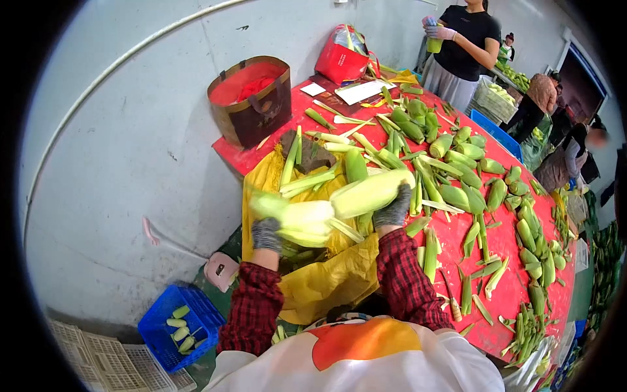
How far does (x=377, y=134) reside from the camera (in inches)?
33.54

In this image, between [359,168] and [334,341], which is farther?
[359,168]

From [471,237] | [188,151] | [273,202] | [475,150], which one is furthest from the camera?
[475,150]

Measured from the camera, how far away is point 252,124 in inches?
26.17

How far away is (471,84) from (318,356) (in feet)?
5.426

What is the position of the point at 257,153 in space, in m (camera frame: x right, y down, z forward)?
(-0.265, -0.168, 0.751)

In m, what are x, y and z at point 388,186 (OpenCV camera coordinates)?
(0.140, -0.021, 0.426)

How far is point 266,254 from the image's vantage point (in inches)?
15.32

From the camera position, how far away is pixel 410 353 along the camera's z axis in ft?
0.564

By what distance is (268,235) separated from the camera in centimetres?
39.4

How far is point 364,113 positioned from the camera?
0.903 meters

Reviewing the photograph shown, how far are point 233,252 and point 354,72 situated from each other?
150.5 centimetres

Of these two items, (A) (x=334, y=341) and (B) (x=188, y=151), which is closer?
(A) (x=334, y=341)

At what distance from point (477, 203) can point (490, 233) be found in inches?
6.70

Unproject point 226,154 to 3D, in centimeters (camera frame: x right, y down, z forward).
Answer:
(-42.1, -17.7, 77.1)

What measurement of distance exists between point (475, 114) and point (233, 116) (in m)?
1.964

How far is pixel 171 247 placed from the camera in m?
0.907

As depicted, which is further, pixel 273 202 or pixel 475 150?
pixel 475 150

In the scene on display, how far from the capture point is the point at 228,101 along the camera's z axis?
0.714 m

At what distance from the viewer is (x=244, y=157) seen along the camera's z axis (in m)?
0.741

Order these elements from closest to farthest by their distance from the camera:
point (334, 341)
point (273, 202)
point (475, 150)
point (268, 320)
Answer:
point (334, 341) → point (268, 320) → point (273, 202) → point (475, 150)

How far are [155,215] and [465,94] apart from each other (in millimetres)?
1993

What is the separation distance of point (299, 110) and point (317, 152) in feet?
1.124
